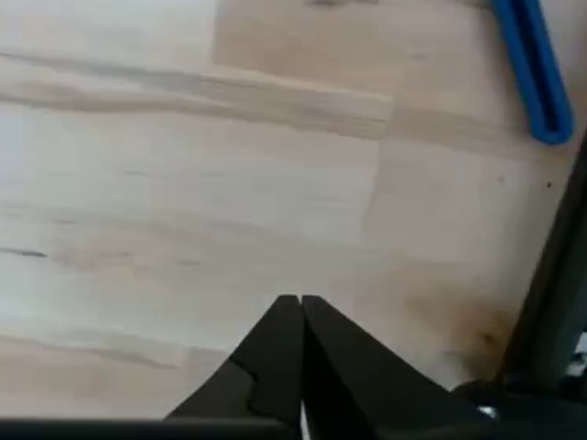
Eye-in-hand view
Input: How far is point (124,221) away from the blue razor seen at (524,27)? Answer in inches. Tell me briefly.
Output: roughly 4.8 inches
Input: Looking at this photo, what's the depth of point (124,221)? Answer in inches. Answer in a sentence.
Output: The camera is 6.0 inches from point (124,221).
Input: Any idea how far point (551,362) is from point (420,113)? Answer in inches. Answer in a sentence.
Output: That's roughly 3.2 inches.
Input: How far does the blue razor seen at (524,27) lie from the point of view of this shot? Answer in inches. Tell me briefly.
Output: 5.6 inches from the camera.
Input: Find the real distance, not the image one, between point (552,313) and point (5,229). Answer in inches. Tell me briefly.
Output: approx 6.4 inches
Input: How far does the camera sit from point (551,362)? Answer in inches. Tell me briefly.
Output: Maybe 6.0 inches.
